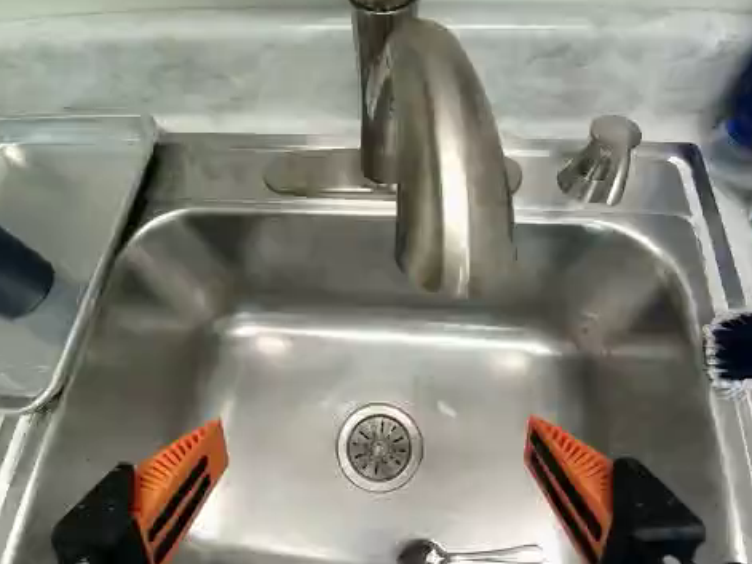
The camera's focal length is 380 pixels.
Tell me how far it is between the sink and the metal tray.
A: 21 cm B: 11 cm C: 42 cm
C
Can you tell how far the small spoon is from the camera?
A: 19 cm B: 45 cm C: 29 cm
B
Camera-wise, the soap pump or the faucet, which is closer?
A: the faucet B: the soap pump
A
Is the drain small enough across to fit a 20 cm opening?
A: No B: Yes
B
